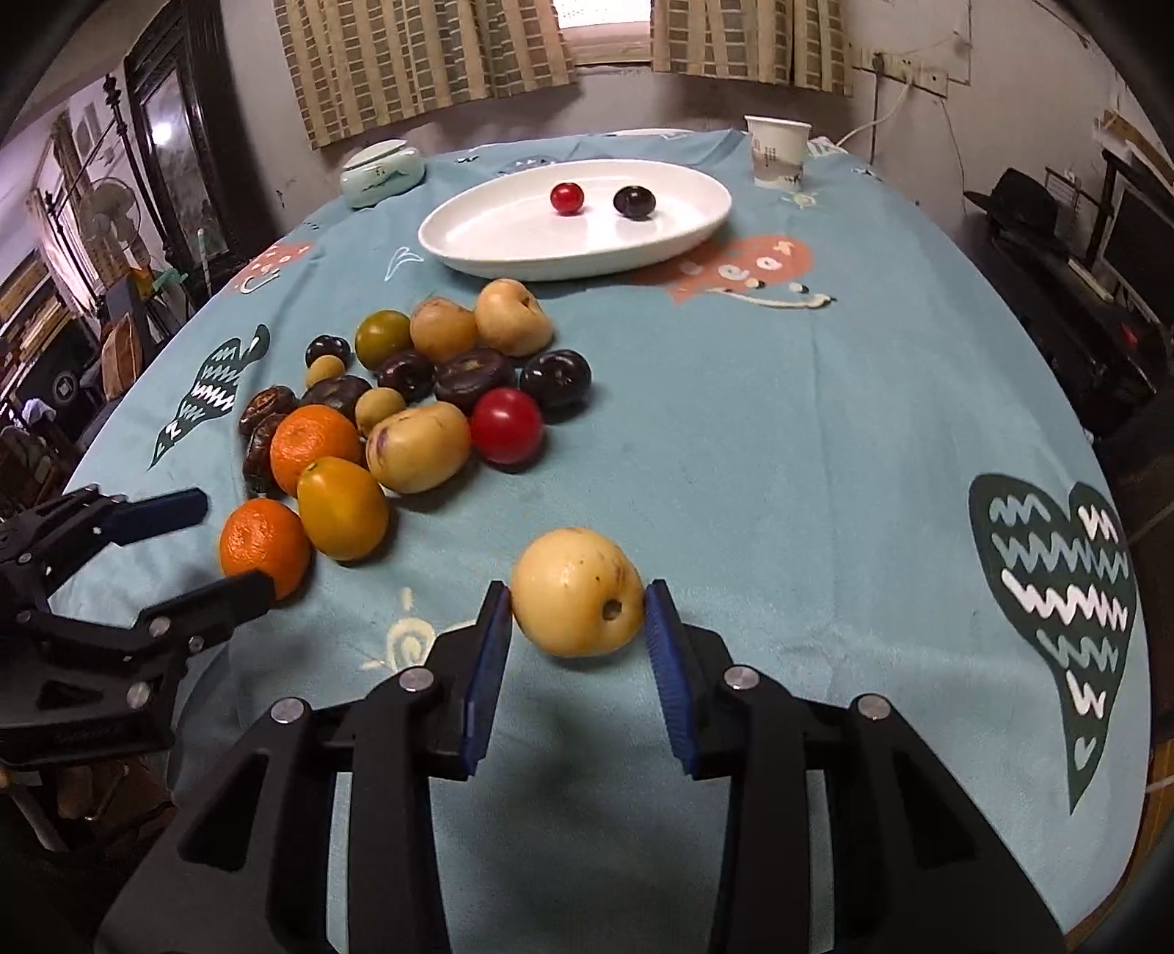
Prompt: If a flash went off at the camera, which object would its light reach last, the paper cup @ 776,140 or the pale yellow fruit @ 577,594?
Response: The paper cup

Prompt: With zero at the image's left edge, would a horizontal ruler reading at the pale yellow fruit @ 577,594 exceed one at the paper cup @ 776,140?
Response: No

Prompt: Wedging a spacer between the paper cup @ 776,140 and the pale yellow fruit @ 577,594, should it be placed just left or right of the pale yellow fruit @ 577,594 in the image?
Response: Right

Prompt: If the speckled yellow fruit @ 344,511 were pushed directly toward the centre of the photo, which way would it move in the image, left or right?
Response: Right

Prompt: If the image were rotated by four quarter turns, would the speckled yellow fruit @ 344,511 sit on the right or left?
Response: Left

